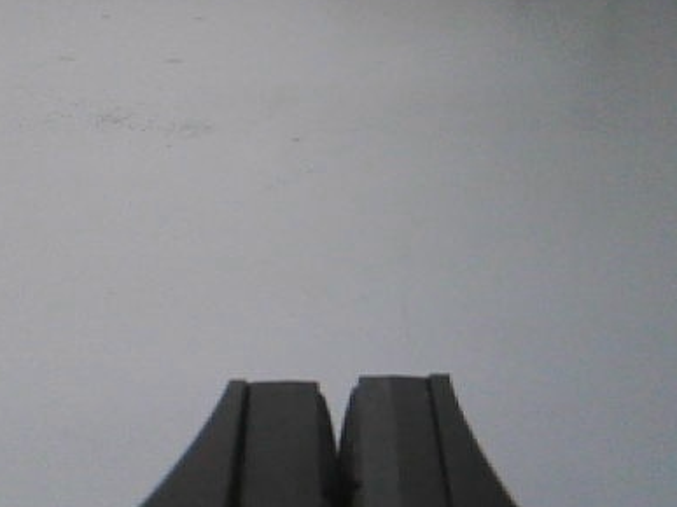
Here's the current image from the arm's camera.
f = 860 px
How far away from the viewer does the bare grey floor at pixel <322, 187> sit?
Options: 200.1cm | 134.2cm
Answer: 200.1cm
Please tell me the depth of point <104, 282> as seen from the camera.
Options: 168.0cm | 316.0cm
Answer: 168.0cm
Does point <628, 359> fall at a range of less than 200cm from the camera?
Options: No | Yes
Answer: Yes
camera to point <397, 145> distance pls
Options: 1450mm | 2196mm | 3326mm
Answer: 2196mm
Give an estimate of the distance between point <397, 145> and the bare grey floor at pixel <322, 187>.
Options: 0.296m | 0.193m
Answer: 0.296m
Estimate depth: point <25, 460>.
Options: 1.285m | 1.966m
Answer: 1.285m
